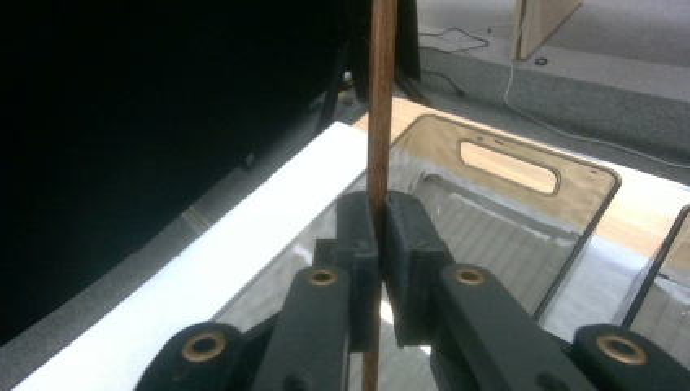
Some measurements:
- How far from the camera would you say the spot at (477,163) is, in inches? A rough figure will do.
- 12in
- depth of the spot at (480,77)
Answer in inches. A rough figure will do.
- 60in
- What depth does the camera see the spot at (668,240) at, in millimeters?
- 192mm
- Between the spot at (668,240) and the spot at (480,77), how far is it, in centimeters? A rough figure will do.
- 149cm
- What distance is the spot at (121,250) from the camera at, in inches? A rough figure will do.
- 44in
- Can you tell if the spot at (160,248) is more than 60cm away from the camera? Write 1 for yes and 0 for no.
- 1
